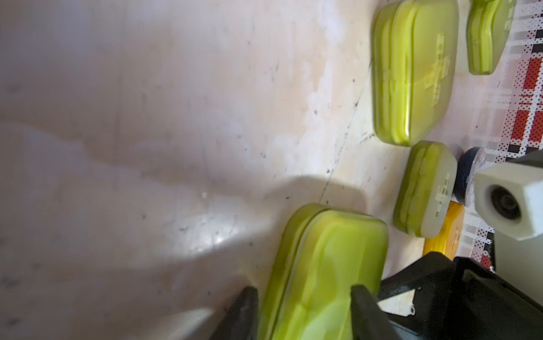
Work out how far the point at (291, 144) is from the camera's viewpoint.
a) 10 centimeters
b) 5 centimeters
a

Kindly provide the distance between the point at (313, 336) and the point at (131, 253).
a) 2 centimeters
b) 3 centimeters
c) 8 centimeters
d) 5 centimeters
c

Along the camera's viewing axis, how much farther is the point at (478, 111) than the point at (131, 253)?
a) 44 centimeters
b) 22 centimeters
b

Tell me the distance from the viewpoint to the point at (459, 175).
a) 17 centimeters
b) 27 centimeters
b

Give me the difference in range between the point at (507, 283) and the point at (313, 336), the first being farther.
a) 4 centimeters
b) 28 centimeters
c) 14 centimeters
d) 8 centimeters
a

